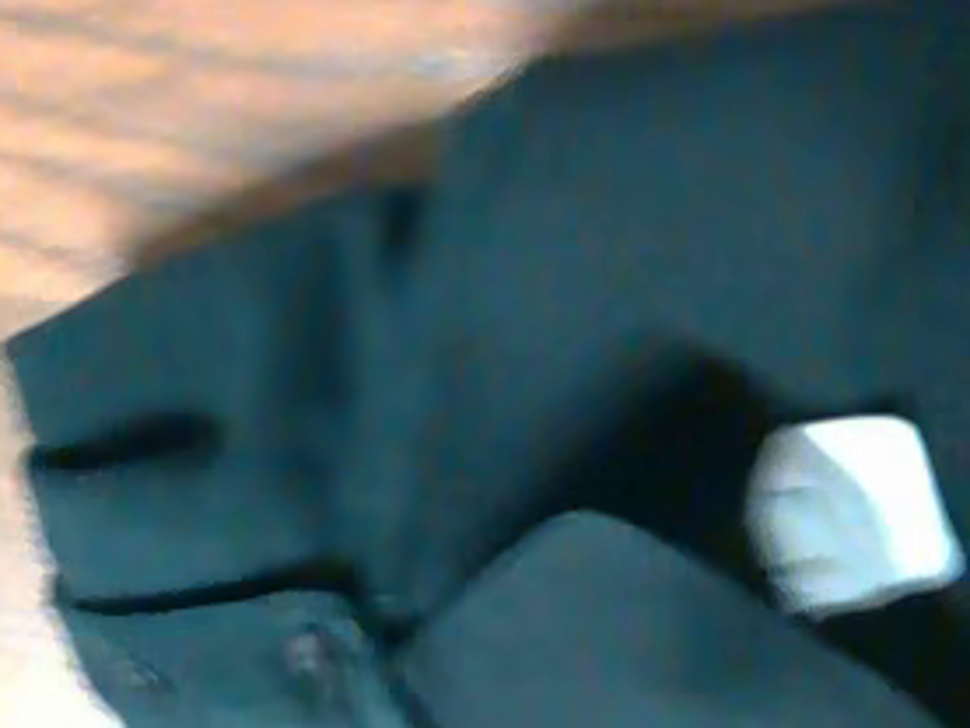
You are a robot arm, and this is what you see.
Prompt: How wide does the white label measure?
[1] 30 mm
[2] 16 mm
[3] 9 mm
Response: 1

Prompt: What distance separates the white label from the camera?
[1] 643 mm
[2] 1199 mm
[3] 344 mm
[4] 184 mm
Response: 4

